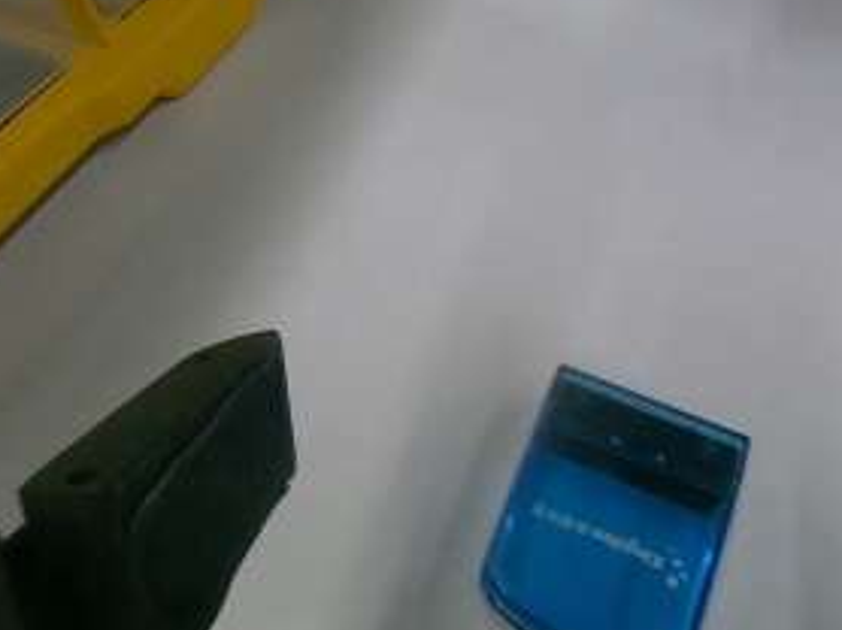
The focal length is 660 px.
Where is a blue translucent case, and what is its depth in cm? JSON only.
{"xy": [622, 504], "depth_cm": 15.1}
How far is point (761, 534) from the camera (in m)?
0.170
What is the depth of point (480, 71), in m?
0.253
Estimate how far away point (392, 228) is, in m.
0.210
